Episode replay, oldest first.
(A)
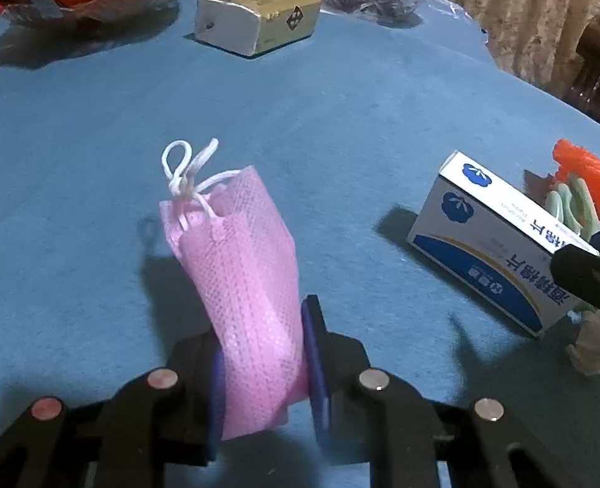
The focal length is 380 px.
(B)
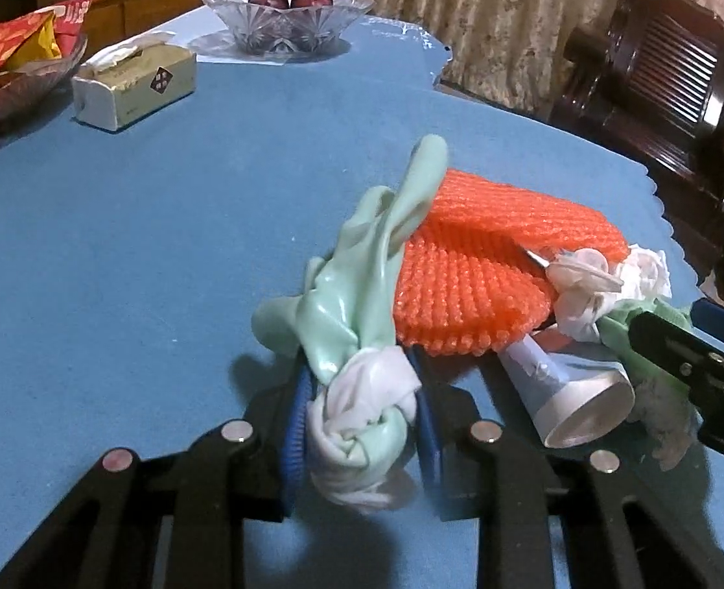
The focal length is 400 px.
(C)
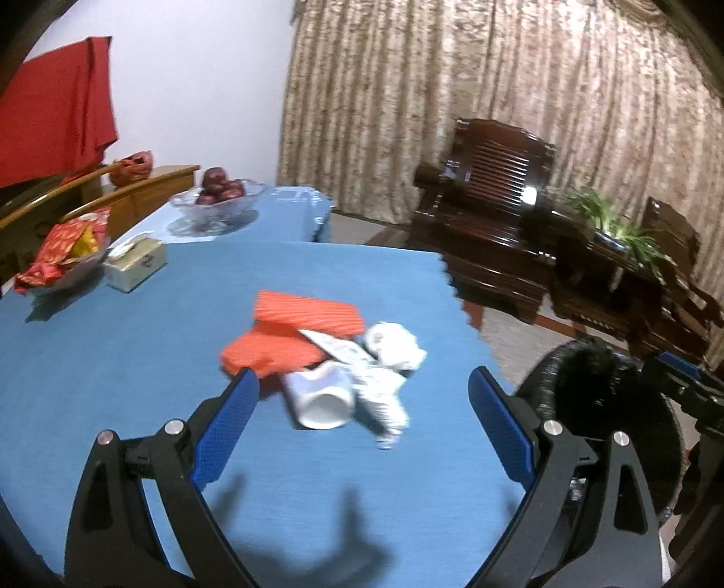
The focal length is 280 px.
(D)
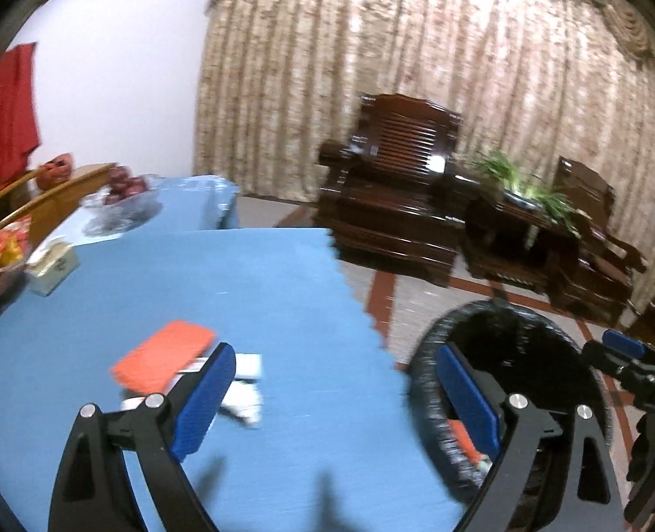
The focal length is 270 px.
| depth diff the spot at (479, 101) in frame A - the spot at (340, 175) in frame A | 12.8 centimeters. |
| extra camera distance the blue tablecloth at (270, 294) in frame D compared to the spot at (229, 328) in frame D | 6.8 centimeters. |
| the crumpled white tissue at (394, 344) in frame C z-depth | 29.9 centimeters. |
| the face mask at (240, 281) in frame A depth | 10.4 centimeters. |
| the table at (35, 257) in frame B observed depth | 20.4 centimeters. |
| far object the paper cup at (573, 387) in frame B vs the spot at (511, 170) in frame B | The spot at (511, 170) in frame B. |
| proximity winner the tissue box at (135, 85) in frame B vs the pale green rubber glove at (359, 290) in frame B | The pale green rubber glove. |
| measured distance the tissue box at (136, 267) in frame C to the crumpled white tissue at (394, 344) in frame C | 46.3 centimeters. |
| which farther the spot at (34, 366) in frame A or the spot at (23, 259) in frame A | The spot at (23, 259) in frame A. |
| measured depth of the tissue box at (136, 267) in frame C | 37.7 centimeters. |
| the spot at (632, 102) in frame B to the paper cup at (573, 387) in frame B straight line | 176.4 centimeters. |
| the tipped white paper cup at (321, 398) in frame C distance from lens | 23.1 centimeters. |
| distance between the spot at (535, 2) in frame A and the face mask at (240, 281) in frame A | 230.4 centimeters. |
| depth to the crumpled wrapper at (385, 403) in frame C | 24.7 centimeters. |
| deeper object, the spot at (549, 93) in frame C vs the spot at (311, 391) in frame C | The spot at (549, 93) in frame C. |
